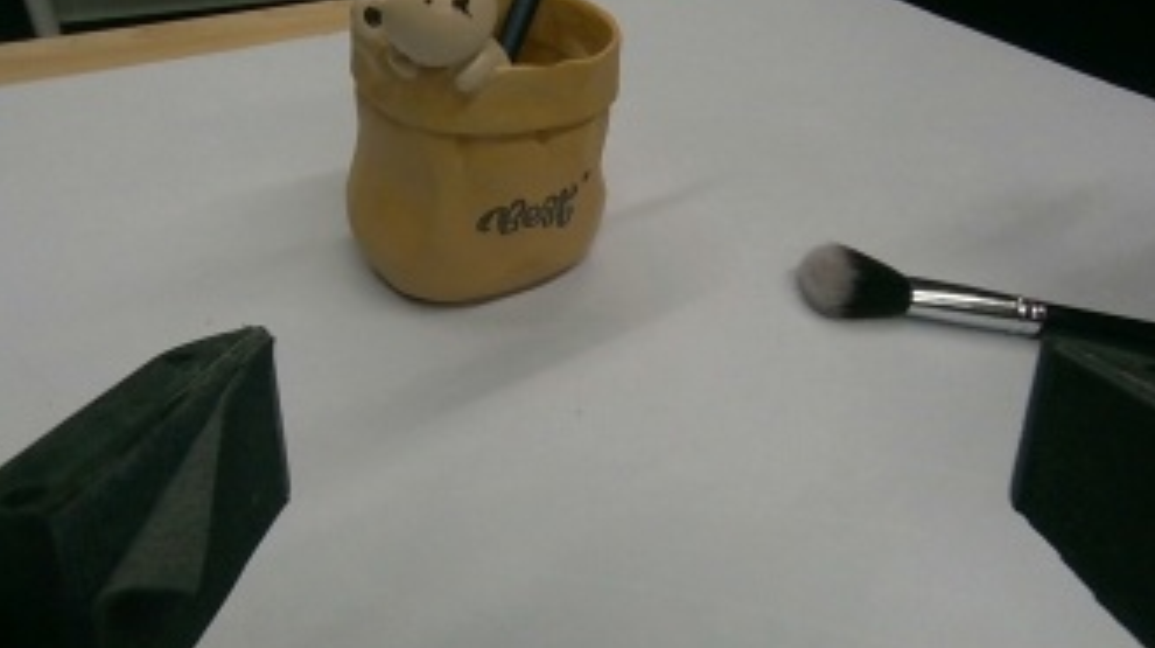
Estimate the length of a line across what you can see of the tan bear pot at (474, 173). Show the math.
Real size ~ 7.3 cm
Opposite edges: (358, 143), (603, 143)
Size in the image = 603 - 358 = 245 px
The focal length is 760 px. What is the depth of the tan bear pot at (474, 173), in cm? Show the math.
Distance from the camera = focal length * real size / size in the image = 760 * 7.3 / 245 = 22.6 cm
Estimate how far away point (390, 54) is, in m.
0.191
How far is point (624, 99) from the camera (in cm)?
37.3
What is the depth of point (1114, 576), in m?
0.077
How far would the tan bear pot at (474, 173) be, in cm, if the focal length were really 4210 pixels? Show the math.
Distance from the camera = focal length * real size / size in the image = 4210 * 7.3 / 245 = 125.4 cm
